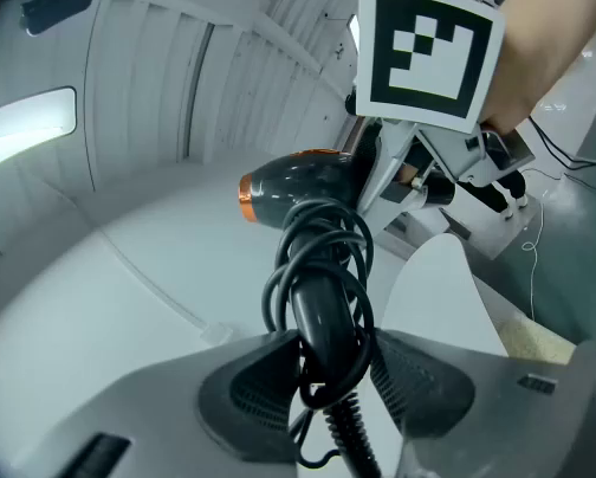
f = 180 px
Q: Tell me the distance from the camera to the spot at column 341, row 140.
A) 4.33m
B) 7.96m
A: A) 4.33m
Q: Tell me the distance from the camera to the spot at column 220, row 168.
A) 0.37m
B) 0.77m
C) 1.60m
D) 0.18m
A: C) 1.60m
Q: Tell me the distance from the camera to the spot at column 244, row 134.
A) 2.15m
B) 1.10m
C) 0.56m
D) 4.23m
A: A) 2.15m
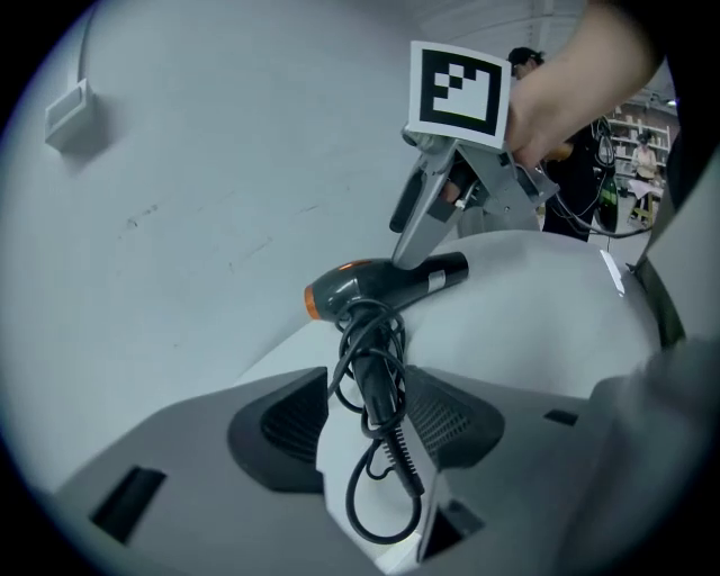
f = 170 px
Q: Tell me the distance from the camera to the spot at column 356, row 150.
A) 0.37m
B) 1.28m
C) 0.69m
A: A) 0.37m
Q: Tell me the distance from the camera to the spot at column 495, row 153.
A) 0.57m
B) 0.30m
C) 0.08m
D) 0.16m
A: C) 0.08m
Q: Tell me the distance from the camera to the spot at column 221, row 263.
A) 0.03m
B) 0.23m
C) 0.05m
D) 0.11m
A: B) 0.23m
